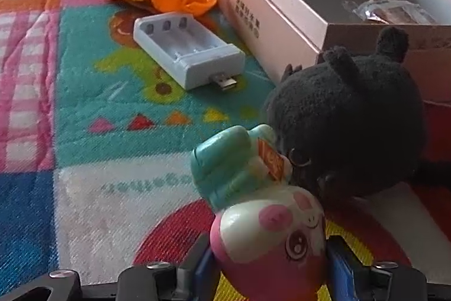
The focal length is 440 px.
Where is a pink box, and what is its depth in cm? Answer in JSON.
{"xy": [279, 6], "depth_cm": 28.1}
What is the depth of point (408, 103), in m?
0.20
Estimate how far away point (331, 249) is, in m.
0.12
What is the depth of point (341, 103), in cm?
19.4
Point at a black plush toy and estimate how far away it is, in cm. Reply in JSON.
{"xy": [345, 118], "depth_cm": 19.3}
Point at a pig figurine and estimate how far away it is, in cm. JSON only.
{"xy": [266, 241], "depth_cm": 11.8}
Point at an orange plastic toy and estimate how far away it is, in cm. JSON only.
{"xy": [194, 0], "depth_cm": 35.3}
